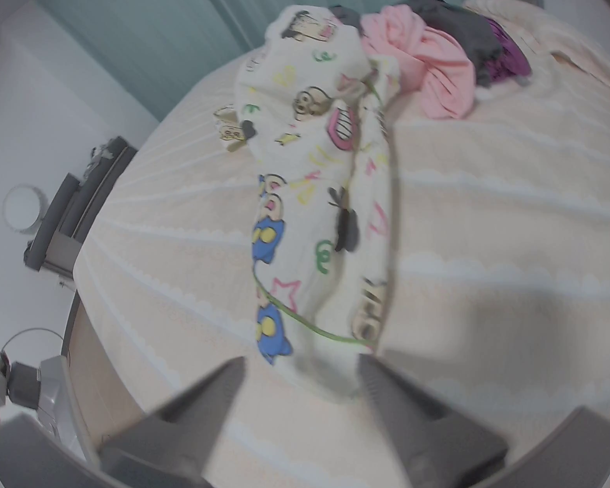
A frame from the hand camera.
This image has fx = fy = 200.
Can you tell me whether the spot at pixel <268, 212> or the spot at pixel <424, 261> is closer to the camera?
spot at pixel <424, 261>
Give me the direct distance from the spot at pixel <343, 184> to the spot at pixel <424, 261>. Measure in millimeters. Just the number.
84
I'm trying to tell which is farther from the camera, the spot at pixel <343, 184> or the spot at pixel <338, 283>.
spot at pixel <343, 184>
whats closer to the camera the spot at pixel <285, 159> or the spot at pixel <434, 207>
spot at pixel <434, 207>
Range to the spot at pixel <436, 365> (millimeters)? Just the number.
95
